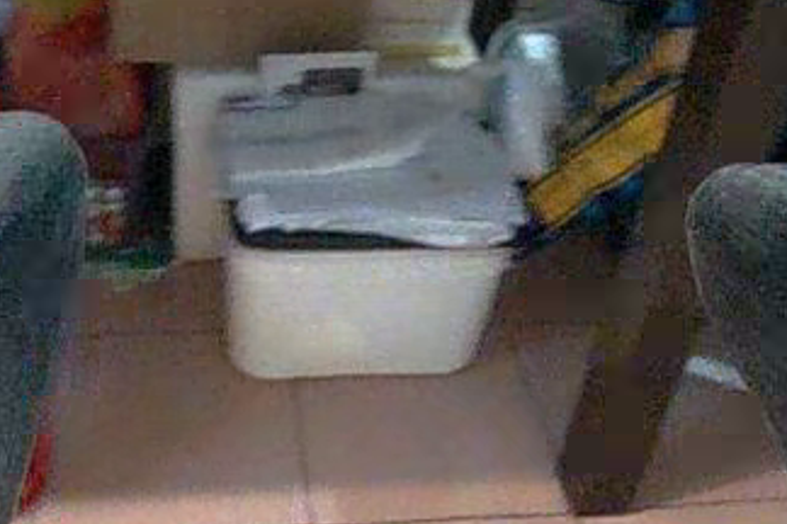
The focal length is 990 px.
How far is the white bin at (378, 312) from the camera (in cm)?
110.8
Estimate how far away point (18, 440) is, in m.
0.083
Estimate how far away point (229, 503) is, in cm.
99.6
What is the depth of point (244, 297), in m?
1.057
